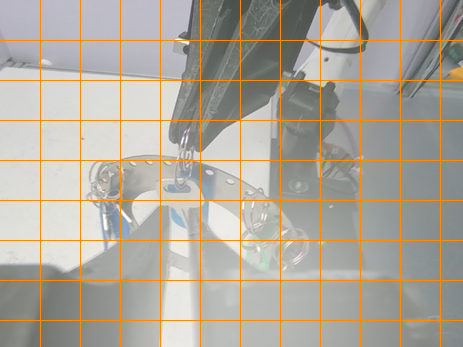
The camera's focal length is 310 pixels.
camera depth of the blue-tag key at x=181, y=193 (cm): 16.2
